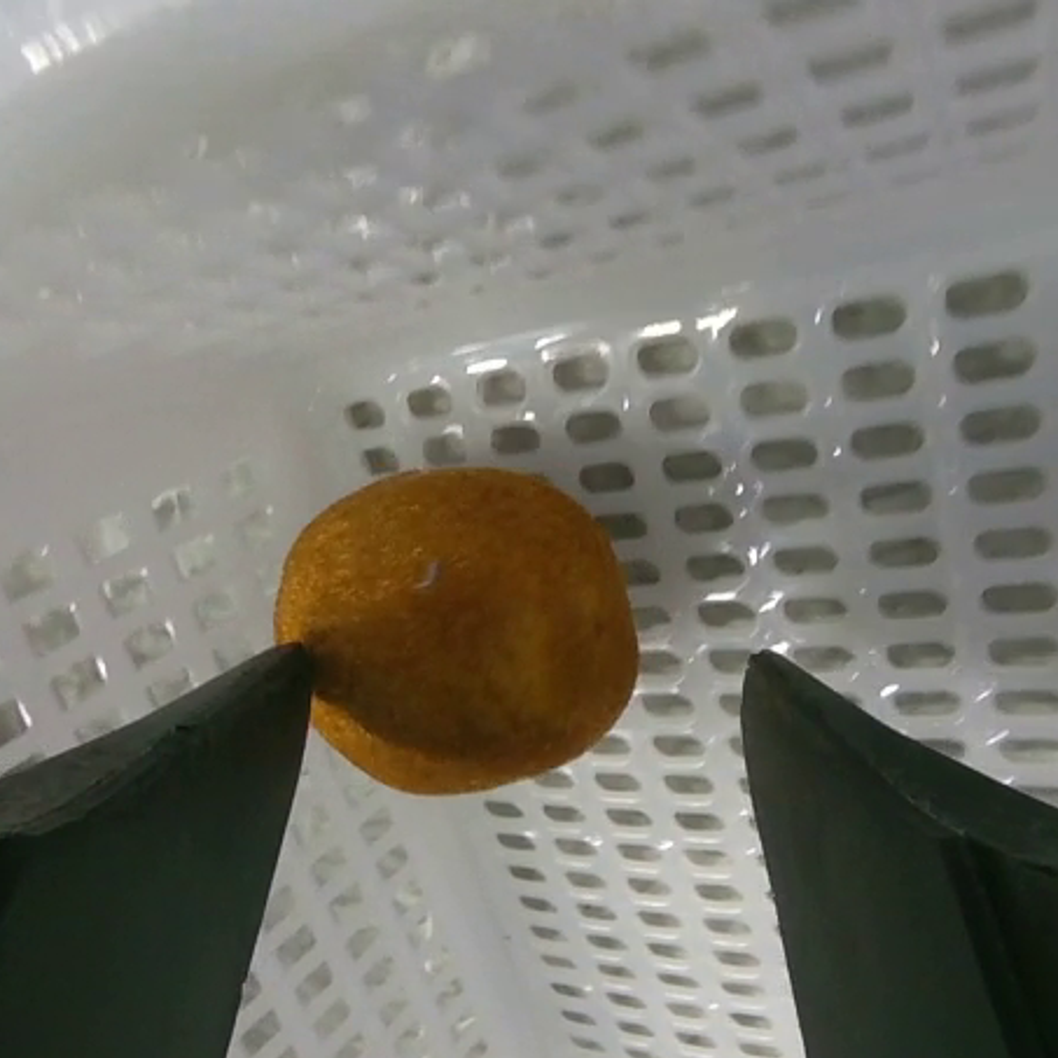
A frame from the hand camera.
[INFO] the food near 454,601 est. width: 0.053m
